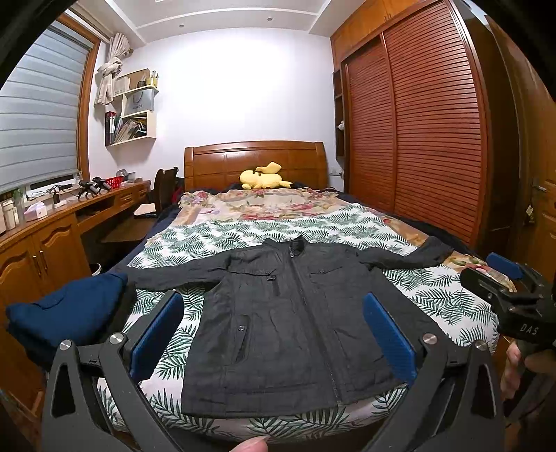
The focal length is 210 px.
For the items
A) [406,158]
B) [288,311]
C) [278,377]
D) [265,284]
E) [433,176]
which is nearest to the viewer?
[278,377]

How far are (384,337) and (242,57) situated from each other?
2433mm

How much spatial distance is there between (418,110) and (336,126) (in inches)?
49.69

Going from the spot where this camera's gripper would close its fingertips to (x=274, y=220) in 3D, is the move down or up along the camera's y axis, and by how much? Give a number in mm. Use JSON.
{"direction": "up", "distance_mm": 113}

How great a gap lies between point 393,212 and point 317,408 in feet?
4.14

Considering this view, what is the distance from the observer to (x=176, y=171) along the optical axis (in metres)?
1.57

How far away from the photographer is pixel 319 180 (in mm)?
2084

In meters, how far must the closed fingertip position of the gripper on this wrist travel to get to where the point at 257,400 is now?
0.24

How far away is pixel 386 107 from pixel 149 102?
77.70 inches

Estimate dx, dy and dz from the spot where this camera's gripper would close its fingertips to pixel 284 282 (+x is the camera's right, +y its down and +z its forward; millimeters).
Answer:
(34, 93, 439)

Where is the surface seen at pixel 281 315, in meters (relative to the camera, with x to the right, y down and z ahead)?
(0.021, 0.173, 0.436)

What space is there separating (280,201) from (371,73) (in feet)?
4.05

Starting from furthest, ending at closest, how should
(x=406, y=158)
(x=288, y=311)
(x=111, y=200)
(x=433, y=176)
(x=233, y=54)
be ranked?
(x=233, y=54), (x=111, y=200), (x=406, y=158), (x=433, y=176), (x=288, y=311)

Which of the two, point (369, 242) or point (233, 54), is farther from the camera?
point (233, 54)

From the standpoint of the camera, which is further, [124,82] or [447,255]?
[124,82]

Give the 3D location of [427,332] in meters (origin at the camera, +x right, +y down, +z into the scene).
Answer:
(0.067, 0.042, 0.067)

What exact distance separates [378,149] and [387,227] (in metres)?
0.69

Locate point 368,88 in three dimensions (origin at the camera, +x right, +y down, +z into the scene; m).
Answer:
(0.712, -1.084, 1.196)

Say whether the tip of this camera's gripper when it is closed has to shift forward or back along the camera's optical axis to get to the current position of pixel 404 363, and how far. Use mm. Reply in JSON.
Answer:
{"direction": "back", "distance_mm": 68}

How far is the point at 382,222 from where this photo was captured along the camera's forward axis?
94.2 cm

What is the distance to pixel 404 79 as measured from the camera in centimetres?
80.3

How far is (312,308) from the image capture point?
0.45 metres

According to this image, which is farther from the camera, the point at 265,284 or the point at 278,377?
the point at 265,284

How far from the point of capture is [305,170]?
6.662ft

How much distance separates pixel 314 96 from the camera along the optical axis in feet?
6.10

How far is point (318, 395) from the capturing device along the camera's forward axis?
0.810 ft

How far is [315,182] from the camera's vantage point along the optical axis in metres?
2.08
